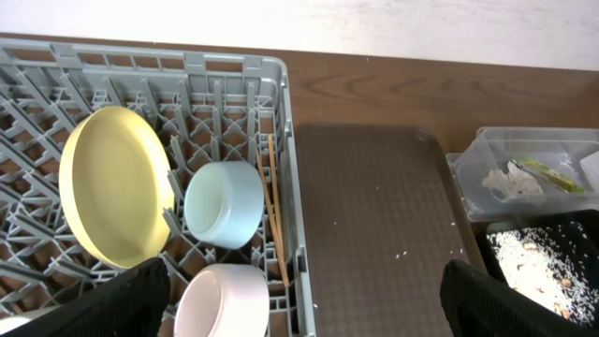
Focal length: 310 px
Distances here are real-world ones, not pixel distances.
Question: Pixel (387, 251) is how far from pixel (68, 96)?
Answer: Around 588 mm, point to point.

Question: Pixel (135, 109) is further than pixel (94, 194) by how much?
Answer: Just about 199 mm.

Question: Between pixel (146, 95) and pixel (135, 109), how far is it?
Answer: Around 30 mm.

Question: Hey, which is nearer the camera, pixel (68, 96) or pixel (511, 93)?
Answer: Pixel (68, 96), by the look of it.

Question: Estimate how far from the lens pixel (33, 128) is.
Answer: Close to 447 mm.

